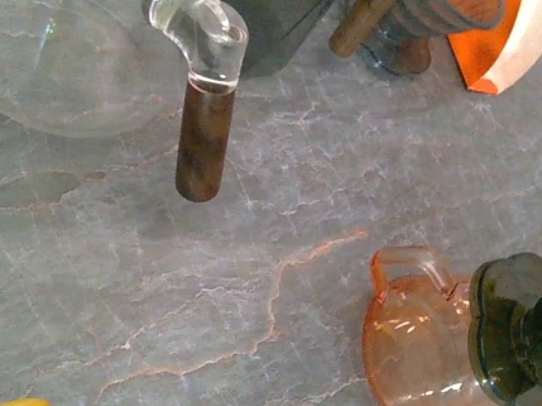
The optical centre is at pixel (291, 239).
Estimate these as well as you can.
Q1. how far is the brown handle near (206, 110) from the camera along each axis (x right, y down, z forward)? give three numbers in cm.
A1. (-3.5, -5.3, 20.4)

